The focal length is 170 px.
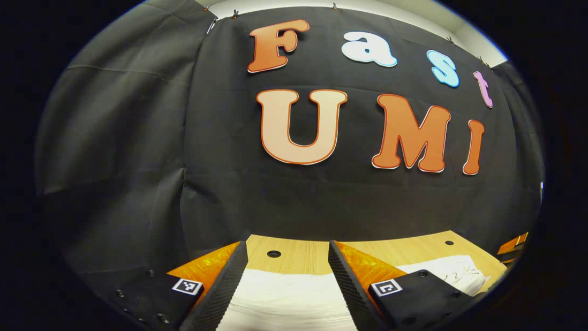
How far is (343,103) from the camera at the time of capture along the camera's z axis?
59.2 centimetres

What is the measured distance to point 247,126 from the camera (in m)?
0.65

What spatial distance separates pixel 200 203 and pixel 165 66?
0.71m

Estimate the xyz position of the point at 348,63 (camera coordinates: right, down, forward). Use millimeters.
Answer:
(227, -476, 561)

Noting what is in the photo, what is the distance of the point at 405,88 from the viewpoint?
538 mm

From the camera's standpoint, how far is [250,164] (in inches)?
26.40

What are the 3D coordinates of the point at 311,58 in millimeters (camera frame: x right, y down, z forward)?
(75, -503, 580)

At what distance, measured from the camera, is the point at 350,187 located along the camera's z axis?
634mm

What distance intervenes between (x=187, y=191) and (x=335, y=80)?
804mm

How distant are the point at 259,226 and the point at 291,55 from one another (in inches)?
33.53

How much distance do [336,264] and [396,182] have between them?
2.049 ft

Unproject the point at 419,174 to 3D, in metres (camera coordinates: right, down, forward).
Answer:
(0.531, 0.041, 0.587)

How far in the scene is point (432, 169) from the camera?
0.56m

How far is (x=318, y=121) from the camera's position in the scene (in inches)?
24.31

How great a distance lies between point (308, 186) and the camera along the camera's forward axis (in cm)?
65.0

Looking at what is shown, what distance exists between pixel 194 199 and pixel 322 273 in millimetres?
610

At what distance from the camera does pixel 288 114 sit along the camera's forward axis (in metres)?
0.63

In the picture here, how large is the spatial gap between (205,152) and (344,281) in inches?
27.50
